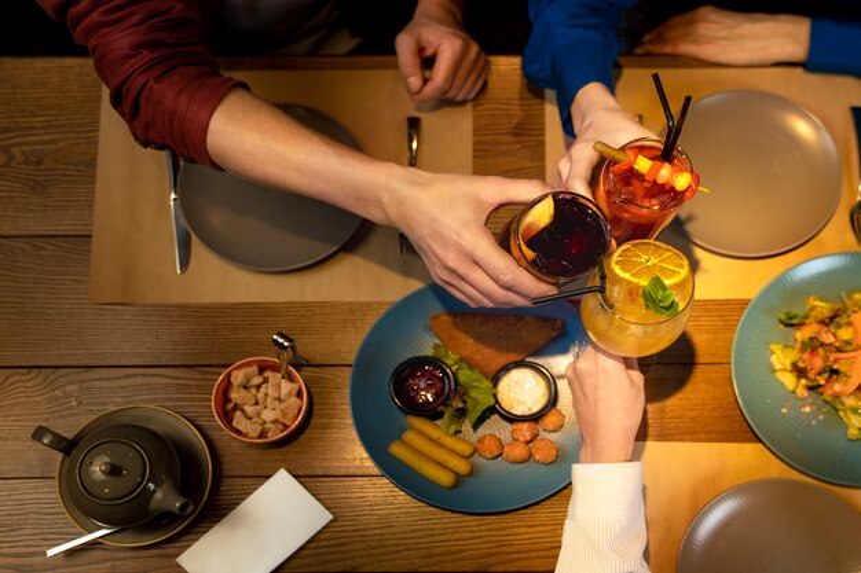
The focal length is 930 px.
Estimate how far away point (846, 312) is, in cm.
104.0
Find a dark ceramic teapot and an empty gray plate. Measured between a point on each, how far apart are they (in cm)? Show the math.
Dark ceramic teapot: at (120, 474), depth ~ 94.9 cm
Empty gray plate: at (266, 213), depth ~ 111.2 cm
Difference in the image plane ~ 30.4 cm
Depth difference = 111.2 - 94.9 = 16.3 cm
Straight-line distance = sqrt(difference in the image plane**2 + depth difference**2) = sqrt(30.4**2 + 16.3**2) = 34.5 cm
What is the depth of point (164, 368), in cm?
107.6
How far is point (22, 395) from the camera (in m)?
1.066
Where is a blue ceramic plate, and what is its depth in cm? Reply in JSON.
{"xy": [391, 421], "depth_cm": 104.9}
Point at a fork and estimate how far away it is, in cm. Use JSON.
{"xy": [410, 162], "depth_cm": 111.0}
